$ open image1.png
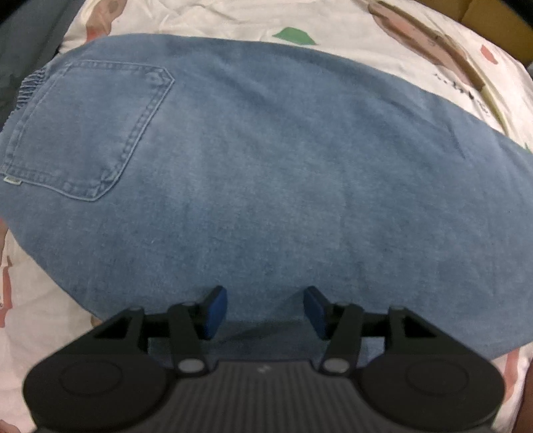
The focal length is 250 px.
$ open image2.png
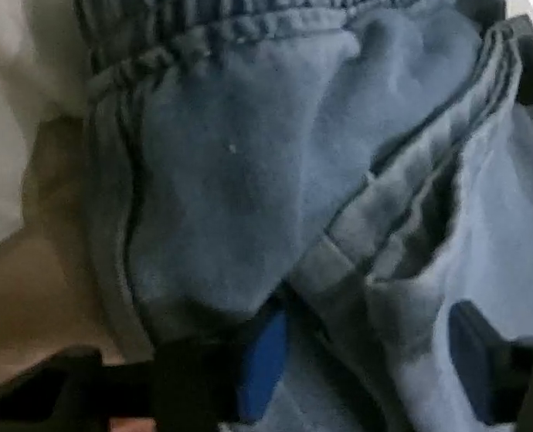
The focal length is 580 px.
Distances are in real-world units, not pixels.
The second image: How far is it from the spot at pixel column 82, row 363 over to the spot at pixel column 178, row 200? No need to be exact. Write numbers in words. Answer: Five centimetres
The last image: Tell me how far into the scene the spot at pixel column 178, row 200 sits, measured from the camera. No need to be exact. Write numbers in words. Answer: Thirteen centimetres
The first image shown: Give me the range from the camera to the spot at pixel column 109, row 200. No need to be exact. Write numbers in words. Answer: Fourteen centimetres
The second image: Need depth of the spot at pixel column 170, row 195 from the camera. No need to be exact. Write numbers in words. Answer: Thirteen centimetres
